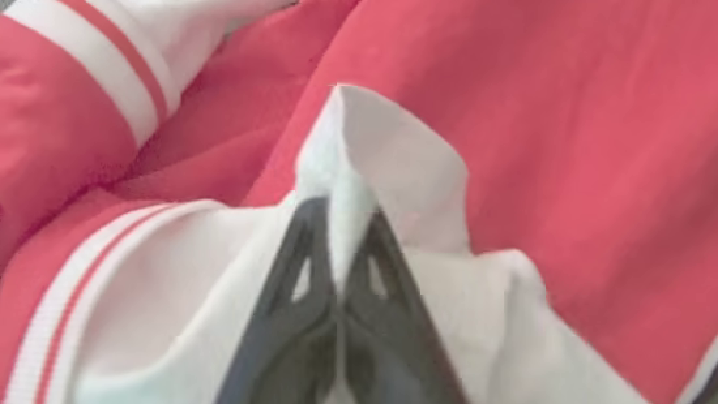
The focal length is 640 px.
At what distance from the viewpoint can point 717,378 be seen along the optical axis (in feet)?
0.396

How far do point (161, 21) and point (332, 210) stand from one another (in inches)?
3.03

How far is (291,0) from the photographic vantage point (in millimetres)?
188

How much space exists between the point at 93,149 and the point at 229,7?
0.056 m

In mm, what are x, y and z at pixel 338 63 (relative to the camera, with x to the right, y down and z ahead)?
(-5, -32, 144)

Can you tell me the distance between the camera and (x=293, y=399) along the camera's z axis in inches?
2.77

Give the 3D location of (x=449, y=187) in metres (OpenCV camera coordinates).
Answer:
(0.016, -0.003, 0.116)

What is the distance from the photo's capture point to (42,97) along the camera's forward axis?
124 millimetres

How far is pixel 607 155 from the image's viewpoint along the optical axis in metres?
0.146

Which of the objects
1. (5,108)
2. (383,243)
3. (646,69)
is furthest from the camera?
(646,69)

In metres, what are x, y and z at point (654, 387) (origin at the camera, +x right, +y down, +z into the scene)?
(0.053, 0.033, 0.118)

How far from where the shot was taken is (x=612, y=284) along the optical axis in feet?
0.423

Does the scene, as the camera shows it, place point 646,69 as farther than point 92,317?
Yes

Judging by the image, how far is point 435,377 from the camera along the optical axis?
0.070m

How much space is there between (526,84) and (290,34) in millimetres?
63

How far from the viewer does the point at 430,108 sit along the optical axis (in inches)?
5.69

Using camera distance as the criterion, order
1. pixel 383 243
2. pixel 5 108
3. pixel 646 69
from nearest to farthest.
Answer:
1. pixel 383 243
2. pixel 5 108
3. pixel 646 69

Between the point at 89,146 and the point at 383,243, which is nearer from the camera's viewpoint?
the point at 383,243

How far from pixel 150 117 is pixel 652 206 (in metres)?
0.109

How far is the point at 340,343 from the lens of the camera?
0.265 ft

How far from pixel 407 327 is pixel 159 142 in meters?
0.097
